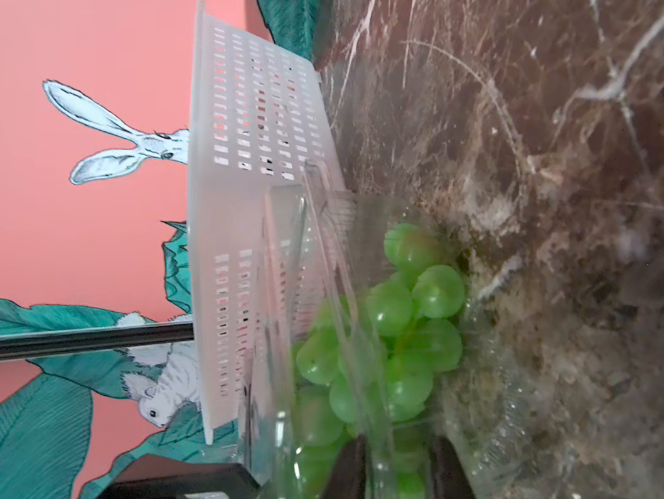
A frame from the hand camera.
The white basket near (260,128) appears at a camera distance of 30.2 centimetres.
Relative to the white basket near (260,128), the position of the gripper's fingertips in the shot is lower.
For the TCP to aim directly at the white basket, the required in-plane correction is 9.5 centimetres left and 0.5 centimetres up.
